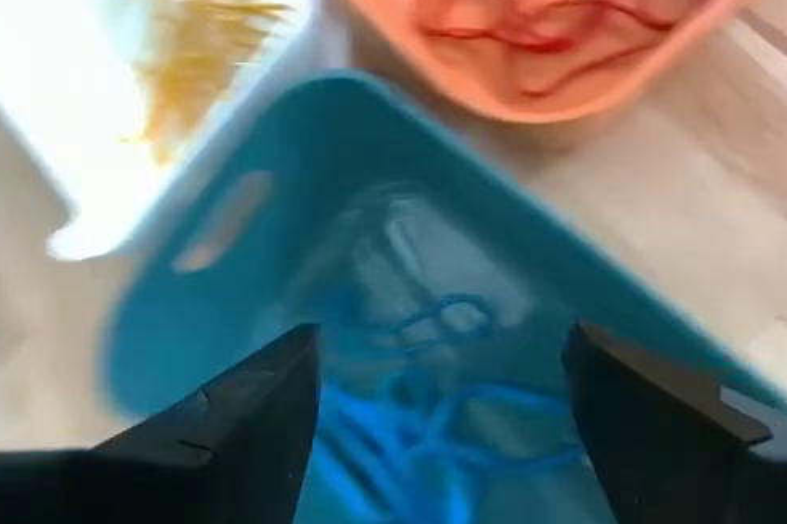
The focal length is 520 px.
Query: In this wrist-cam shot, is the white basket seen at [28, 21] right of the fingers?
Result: No
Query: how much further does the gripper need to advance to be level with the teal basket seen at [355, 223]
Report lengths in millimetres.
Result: Something like 130 millimetres.
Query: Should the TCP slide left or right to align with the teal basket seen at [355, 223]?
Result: I'm going with left.
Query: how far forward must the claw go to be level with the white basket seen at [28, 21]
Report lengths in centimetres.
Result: Roughly 21.6 centimetres ahead of the tips.
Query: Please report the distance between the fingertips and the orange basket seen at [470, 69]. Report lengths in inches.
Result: 6.2 inches from the fingertips.
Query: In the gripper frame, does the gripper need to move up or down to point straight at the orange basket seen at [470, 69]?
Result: Move up.
